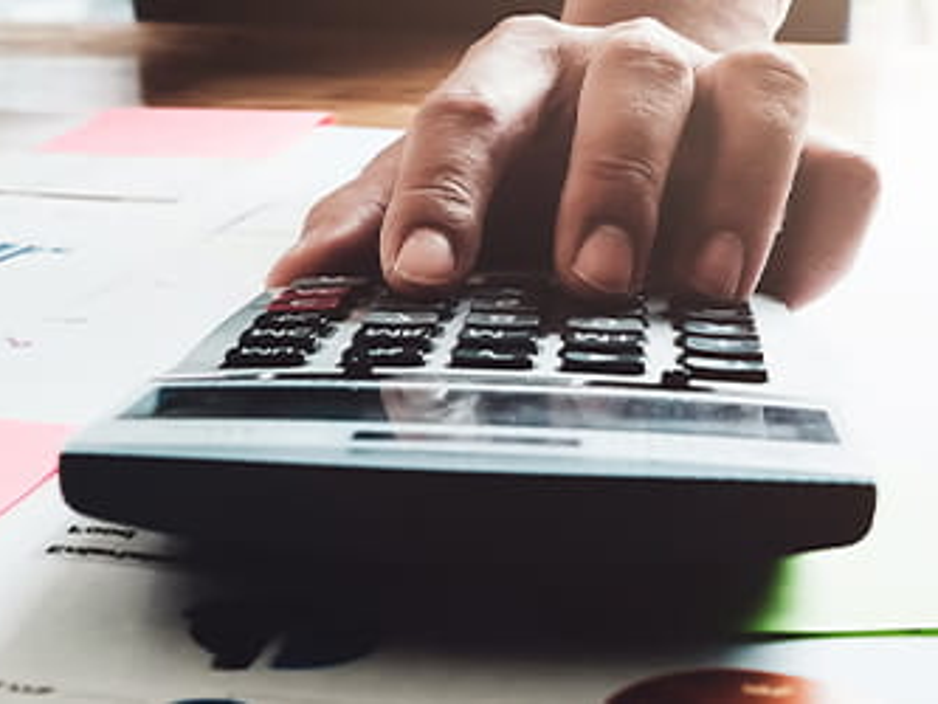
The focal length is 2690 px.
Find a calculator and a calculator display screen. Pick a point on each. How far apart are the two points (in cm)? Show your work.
Calculator: pixel (483, 432), depth ~ 45.5 cm
Calculator display screen: pixel (488, 412), depth ~ 46.8 cm
Gap across the image ~ 0.4 cm
Depth gap = 46.8 - 45.5 = 1.3 cm
Total distance = sqrt(gap across the image**2 + depth gap**2) = sqrt(0.4**2 + 1.3**2) = 1.4 cm
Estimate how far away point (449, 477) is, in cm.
43.3
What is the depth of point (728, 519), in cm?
43.5
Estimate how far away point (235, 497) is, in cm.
44.6
